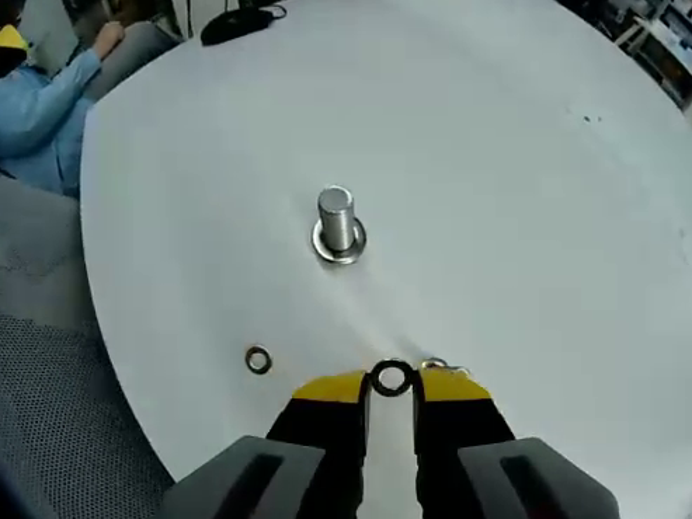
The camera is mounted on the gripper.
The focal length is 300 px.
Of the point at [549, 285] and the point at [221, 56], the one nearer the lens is the point at [549, 285].
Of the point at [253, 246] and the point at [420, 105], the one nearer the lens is the point at [253, 246].
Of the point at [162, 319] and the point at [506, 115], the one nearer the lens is the point at [162, 319].
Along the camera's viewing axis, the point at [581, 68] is three hundred twenty-one millimetres out.
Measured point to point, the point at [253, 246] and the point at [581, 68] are five hundred ninety-eight millimetres apart.
